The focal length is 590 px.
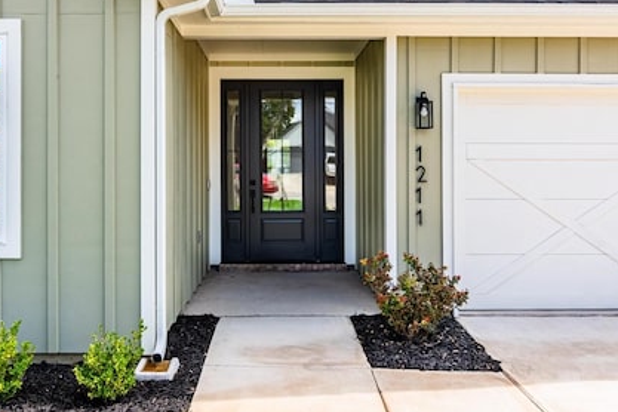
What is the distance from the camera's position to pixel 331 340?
16.5 ft

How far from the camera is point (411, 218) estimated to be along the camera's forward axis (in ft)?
19.0

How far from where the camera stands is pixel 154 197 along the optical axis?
4.37 metres

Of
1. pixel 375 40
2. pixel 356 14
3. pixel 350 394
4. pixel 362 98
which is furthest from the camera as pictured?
pixel 362 98

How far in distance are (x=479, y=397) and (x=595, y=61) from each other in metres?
3.60

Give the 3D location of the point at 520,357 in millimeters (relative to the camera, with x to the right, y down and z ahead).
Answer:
(1638, 1168, 4723)

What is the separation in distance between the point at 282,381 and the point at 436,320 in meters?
1.48

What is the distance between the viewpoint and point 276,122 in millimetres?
7776

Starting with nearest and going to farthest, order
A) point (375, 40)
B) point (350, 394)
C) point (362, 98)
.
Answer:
point (350, 394) < point (375, 40) < point (362, 98)

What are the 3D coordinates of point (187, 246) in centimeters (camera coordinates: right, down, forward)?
(-123, 41, 596)

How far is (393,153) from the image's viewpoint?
226 inches

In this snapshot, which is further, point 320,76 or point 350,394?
point 320,76

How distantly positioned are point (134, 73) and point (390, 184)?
2.68 metres

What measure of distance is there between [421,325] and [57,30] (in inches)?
143

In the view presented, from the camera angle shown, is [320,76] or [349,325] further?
[320,76]

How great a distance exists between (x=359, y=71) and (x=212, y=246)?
2.95 meters

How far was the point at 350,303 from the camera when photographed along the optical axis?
612 cm

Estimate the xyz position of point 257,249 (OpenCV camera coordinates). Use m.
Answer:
(-0.70, 0.58, 7.91)

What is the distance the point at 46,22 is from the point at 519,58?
4.25 m

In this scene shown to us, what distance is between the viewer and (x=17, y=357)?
160 inches

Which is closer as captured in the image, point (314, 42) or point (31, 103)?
point (31, 103)

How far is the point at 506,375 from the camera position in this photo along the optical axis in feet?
14.3

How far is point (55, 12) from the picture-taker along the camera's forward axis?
13.7ft
